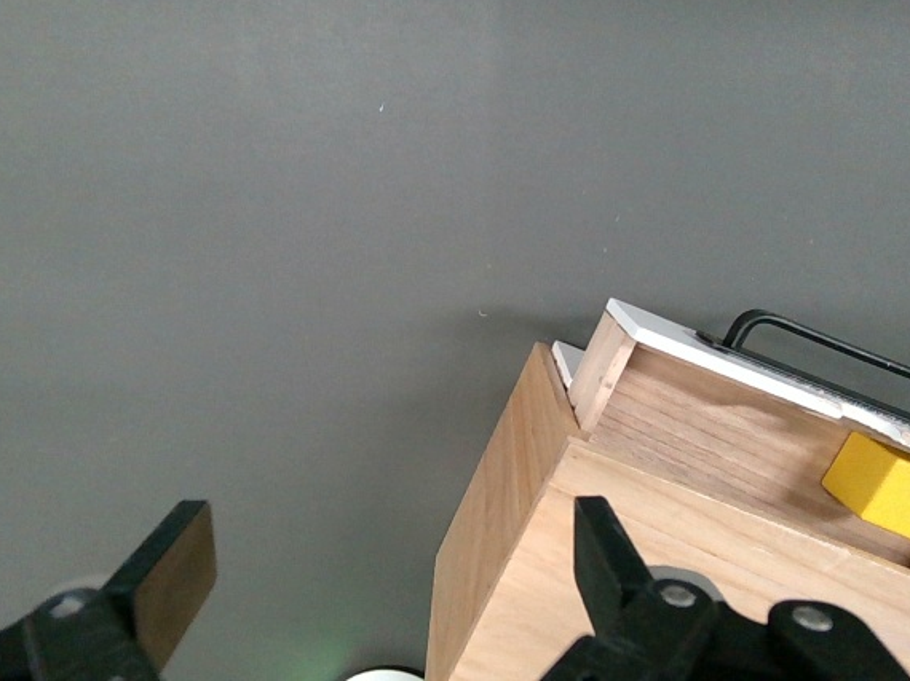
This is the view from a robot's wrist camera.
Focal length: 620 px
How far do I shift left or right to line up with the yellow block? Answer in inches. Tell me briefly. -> 12.4 inches right.
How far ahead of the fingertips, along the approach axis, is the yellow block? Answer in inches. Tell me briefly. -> The yellow block: 9.3 inches.
